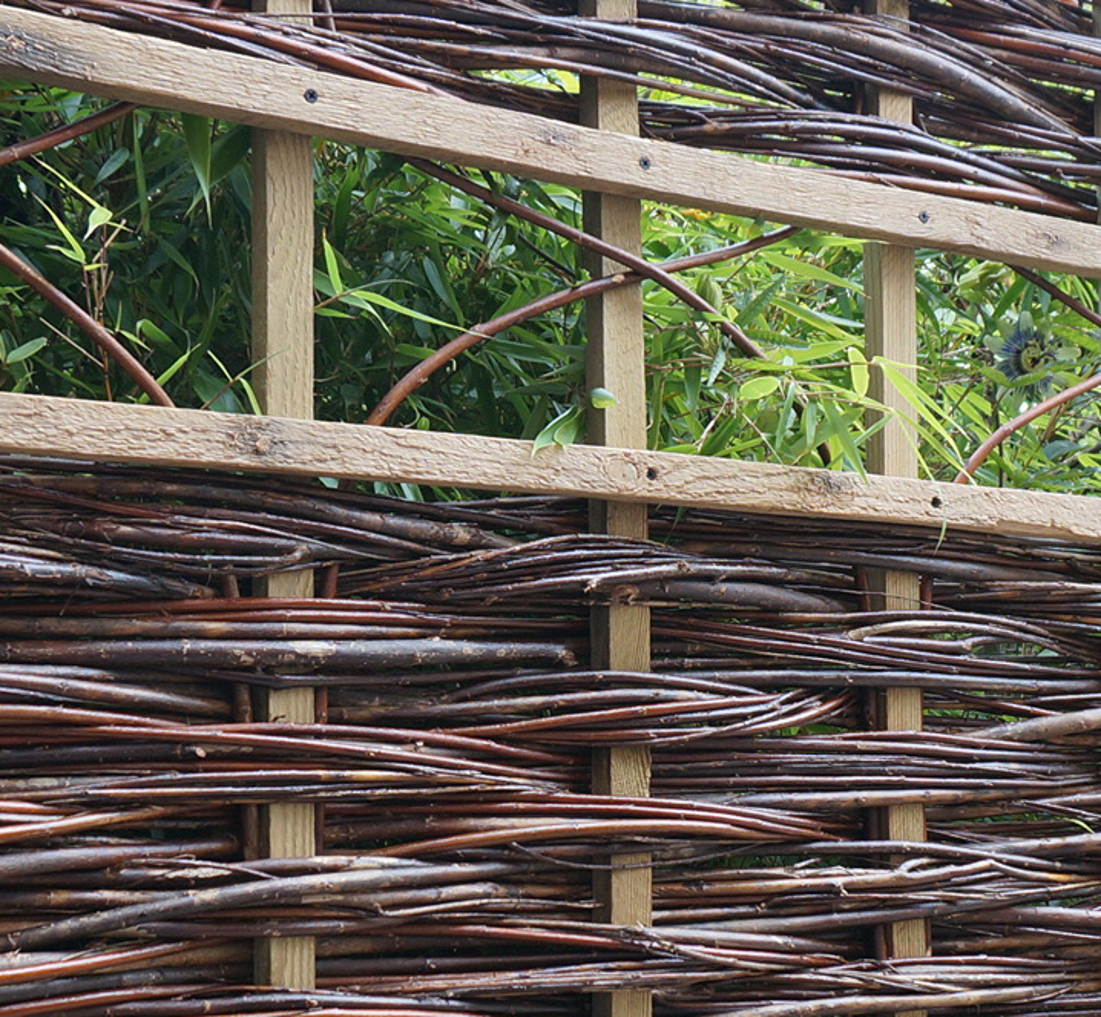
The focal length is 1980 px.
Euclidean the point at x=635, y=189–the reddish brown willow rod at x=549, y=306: 0.3ft
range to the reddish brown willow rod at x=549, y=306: 4.6ft
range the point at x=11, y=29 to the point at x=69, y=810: 1.6ft
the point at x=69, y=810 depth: 4.1ft
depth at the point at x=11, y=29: 4.1ft
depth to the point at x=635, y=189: 4.6ft
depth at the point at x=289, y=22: 4.4ft
